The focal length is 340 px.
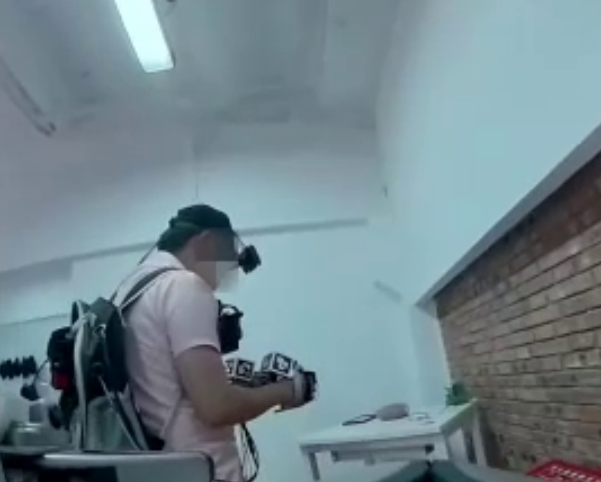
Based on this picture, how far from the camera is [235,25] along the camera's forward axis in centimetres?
227.4

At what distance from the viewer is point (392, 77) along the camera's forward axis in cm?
223.5

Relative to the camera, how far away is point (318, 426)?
6.620 feet

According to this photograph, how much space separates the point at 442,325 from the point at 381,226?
2.932 feet

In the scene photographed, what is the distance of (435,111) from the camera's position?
1.50 metres

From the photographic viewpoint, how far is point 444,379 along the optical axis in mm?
1935

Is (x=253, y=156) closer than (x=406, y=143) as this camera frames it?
No

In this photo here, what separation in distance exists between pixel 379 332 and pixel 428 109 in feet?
4.70

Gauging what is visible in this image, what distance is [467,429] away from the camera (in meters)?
1.42

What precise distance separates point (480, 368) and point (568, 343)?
743mm

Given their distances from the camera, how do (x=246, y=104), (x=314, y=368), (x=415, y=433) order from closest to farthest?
(x=415, y=433), (x=314, y=368), (x=246, y=104)

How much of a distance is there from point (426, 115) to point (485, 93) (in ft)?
1.99

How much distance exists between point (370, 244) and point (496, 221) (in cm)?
147.1

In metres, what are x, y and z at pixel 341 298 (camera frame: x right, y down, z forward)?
(0.265, 0.390, 2.336)

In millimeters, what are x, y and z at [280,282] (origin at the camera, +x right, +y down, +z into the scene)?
(-143, 281, 2413)

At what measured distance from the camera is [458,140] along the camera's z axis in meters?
1.29

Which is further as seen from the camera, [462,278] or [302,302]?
[302,302]

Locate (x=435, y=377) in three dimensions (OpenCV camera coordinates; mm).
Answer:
(832, 885, 1959)

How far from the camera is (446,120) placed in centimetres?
138.5

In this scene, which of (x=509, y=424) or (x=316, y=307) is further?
(x=316, y=307)

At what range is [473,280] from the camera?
150.3 centimetres

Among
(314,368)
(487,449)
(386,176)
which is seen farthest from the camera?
(386,176)

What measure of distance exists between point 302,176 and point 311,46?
3.126 ft
